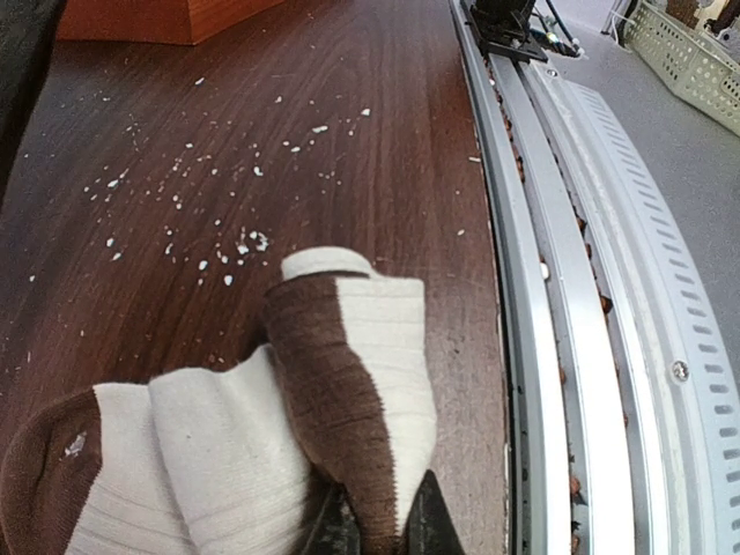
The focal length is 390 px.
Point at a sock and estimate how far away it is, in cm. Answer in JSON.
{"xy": [345, 324], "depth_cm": 9.4}
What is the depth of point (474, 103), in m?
0.253
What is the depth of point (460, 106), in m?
0.231
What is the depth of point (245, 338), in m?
0.126
